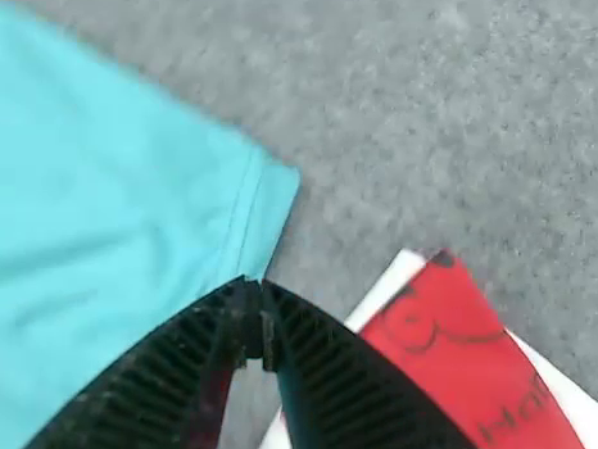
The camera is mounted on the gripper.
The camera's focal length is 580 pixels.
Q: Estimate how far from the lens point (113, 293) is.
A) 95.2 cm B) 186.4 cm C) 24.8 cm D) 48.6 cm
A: C)
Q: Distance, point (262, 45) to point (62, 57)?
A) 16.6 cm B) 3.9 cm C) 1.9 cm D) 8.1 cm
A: D)
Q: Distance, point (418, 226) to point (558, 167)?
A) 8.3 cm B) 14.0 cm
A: A)
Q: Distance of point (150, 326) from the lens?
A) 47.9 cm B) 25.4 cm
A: B)
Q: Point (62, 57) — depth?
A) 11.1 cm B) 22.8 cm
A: B)
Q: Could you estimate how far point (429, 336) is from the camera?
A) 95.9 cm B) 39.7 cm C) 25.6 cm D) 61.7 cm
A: C)
